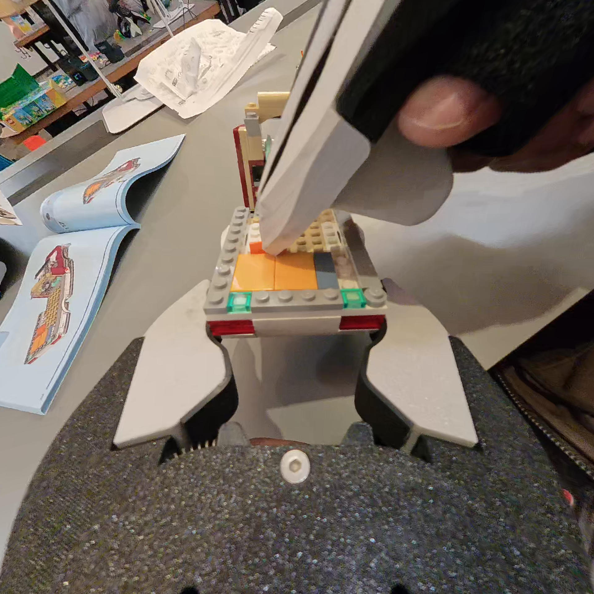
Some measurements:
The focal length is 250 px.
Q: Any idea how far the surface at (x=591, y=274) is from the surface at (x=145, y=213)? No need to be exact. Spell it out.
A: thirty-eight centimetres
Q: Now determine: the surface at (x=144, y=254) or the surface at (x=360, y=169), which is farther from the camera?
A: the surface at (x=144, y=254)
Q: Is the surface at (x=145, y=213) out past 70 centimetres from the camera? Return a boolean.
A: false
Q: Need depth of the surface at (x=591, y=274) from the camera. No need to be exact. Spell it out.
A: fourteen centimetres
Q: Can you measure the surface at (x=125, y=309) to the surface at (x=325, y=25)? No need to be exact. Spell it out.
A: twenty-four centimetres
Q: In this picture, how far from the camera is the surface at (x=325, y=25)? No need to be exact. Spell it out.
A: eight centimetres
Q: Looking at this photo, is the surface at (x=125, y=309) or the surface at (x=67, y=58) farther from where the picture was taken?
A: the surface at (x=67, y=58)
Q: what's the real distance the surface at (x=67, y=58) to the surface at (x=144, y=254)
No need to be exact. Spell it out.
A: one hundred sixty-nine centimetres
